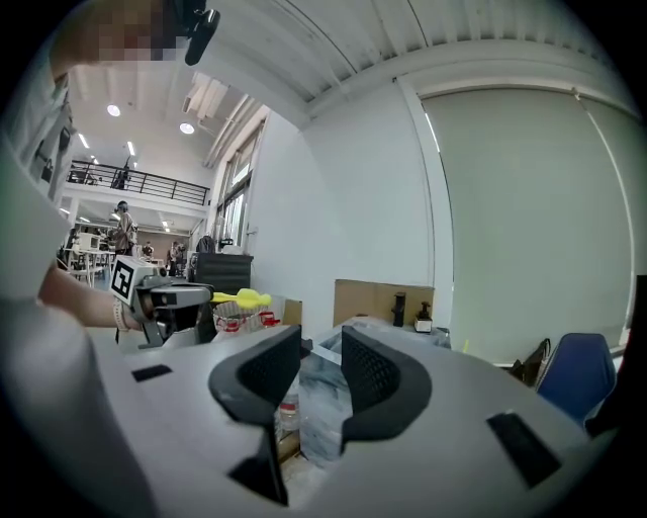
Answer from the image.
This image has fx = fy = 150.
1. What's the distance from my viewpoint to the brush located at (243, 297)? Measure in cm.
23.2
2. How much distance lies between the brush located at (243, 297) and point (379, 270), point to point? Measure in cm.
82.3
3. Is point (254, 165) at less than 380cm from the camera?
yes
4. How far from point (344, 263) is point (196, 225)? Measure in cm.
668.2
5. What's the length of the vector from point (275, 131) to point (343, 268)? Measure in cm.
246.3
